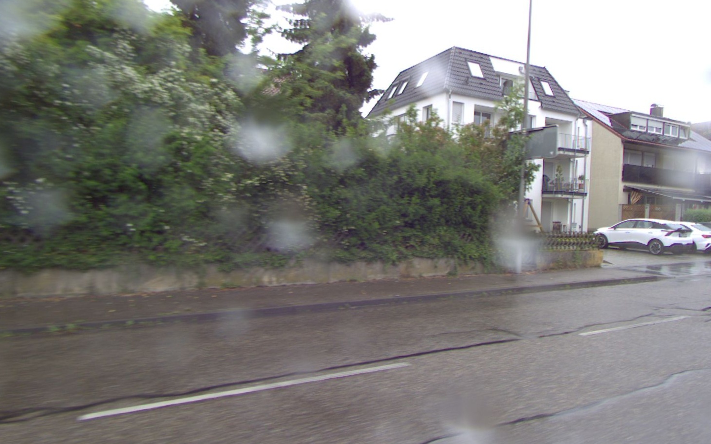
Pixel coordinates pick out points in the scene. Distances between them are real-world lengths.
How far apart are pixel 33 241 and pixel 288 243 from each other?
4361 mm

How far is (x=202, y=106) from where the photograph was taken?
382 inches

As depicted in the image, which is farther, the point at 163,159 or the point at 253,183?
the point at 253,183

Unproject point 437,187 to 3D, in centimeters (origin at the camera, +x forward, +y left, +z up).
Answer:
(1173, -201, 80)

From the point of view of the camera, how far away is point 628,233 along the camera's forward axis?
2171cm

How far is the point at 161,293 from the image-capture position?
27.9 ft

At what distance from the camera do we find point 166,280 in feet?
29.3

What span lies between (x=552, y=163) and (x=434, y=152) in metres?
27.2

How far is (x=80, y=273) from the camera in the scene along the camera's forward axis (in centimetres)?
827

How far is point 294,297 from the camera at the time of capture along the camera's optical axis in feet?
27.0

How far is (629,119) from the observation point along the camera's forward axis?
3725cm

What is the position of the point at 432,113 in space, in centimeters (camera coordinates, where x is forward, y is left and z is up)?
(1174, -190, 257)

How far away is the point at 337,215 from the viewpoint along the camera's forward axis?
10.6 meters

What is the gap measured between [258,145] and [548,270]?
8263mm

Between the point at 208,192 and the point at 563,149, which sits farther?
the point at 563,149

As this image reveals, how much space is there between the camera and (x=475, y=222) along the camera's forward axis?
12.5m

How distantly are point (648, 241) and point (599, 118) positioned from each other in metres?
18.5

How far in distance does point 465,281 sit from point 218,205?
222 inches

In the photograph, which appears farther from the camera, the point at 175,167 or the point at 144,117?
the point at 175,167

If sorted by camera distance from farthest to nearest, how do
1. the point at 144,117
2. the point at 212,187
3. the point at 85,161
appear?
the point at 212,187
the point at 144,117
the point at 85,161

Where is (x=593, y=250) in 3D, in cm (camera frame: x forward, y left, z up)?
(1537, -771, -90)

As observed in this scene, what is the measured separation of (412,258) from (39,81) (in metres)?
8.11

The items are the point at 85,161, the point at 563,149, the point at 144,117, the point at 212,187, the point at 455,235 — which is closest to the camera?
the point at 85,161
